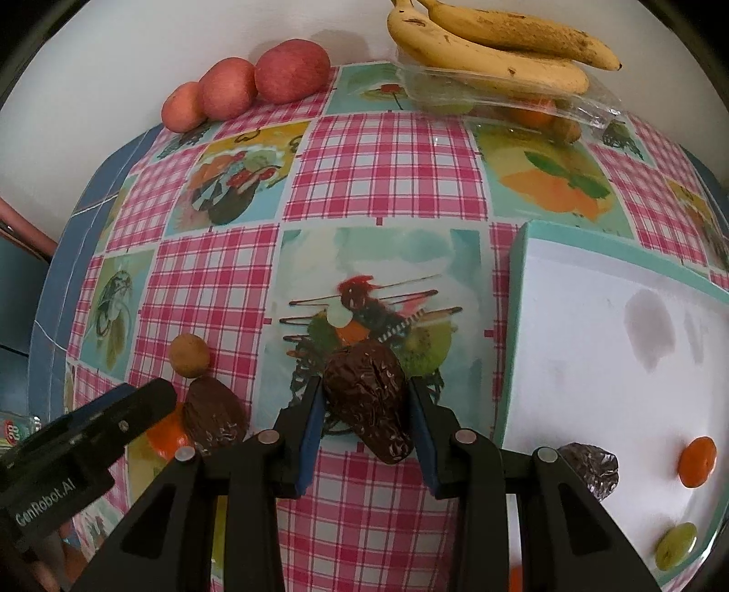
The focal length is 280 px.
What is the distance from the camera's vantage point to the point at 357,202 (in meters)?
0.16

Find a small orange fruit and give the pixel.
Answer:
(696,461)

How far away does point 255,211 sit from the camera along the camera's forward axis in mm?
170

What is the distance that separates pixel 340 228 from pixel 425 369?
0.09 meters

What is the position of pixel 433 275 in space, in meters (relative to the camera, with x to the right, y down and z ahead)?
(0.036, -0.019, 0.139)

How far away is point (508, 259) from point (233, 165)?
217 mm

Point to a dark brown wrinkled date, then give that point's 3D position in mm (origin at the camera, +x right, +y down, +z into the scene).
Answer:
(369, 401), at (2, 34, 103)

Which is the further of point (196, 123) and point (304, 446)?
point (196, 123)

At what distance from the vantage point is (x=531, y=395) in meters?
0.11

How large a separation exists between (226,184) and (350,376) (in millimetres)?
182

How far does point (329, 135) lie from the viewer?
184 mm

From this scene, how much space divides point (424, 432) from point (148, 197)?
31.9 cm

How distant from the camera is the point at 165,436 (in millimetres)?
111

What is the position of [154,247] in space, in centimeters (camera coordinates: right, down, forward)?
(-17.9, -5.6, 18.6)

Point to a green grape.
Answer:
(677,551)

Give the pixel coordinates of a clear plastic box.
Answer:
[501,98]

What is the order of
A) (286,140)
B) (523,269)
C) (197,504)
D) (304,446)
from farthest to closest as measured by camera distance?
(286,140) → (523,269) → (304,446) → (197,504)

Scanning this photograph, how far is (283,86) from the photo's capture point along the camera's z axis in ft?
0.63

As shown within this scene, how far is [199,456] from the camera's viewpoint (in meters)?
0.07

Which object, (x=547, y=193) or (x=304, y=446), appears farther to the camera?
(x=547, y=193)

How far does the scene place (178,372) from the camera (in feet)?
0.43
